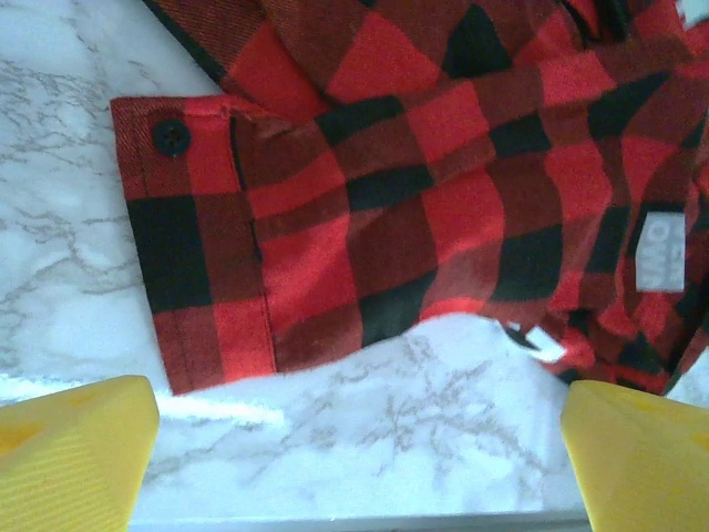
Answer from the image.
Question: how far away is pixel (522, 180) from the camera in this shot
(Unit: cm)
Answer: From where the picture was taken, pixel (522, 180) is about 20 centimeters away.

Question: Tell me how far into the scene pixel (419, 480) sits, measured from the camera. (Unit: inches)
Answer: The camera sees pixel (419, 480) at a depth of 10 inches.

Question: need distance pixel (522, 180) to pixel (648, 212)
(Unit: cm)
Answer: From pixel (522, 180) to pixel (648, 212) it is 14 centimeters.

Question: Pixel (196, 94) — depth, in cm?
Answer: From the viewpoint of this photo, pixel (196, 94) is 15 centimeters away.

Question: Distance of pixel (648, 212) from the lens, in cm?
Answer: Pixel (648, 212) appears at a camera distance of 28 centimeters.

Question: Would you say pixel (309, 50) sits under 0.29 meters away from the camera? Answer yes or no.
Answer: Yes

